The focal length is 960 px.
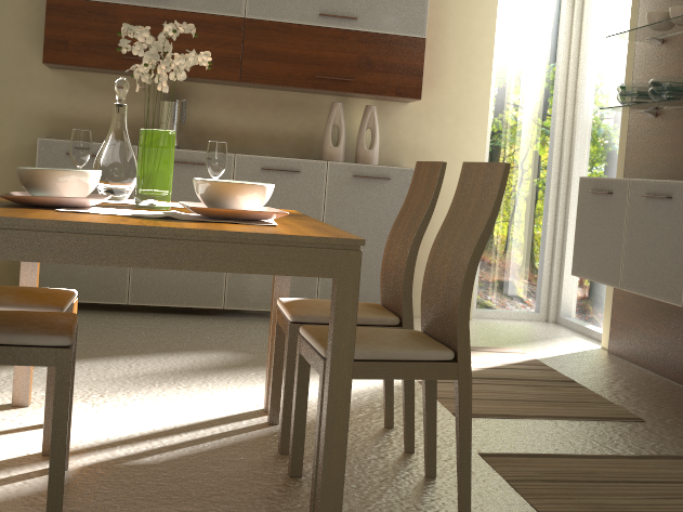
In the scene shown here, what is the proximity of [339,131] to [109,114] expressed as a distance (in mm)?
1456

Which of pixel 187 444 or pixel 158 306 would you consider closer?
pixel 187 444

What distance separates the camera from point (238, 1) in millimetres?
5850

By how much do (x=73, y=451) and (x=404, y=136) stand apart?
3846 mm

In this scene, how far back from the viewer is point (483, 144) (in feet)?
21.5

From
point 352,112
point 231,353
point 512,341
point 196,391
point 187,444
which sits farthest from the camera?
point 352,112

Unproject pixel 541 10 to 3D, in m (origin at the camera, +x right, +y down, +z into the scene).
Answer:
(1.41, -1.74, 6.66)

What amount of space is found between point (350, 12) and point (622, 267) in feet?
7.85

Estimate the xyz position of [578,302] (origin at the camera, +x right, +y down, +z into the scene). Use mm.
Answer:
(1622, 319, 6521)

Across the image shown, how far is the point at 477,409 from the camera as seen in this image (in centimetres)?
405

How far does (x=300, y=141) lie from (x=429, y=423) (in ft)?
11.7

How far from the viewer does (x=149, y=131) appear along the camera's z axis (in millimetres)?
3022

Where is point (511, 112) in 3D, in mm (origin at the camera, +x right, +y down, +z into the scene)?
(1199, -1015, 6693)

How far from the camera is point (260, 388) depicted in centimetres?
418

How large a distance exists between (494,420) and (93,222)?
7.04 feet

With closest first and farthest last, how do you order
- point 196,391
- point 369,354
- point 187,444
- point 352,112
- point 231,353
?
point 369,354, point 187,444, point 196,391, point 231,353, point 352,112

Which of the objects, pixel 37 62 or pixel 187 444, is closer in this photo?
pixel 187 444

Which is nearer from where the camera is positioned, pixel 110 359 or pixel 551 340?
pixel 110 359

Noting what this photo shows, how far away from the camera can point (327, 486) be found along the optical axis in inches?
96.5

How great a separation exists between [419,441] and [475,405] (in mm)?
674

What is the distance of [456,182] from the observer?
21.5ft

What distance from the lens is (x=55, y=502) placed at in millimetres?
2584

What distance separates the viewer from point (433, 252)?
9.90 ft
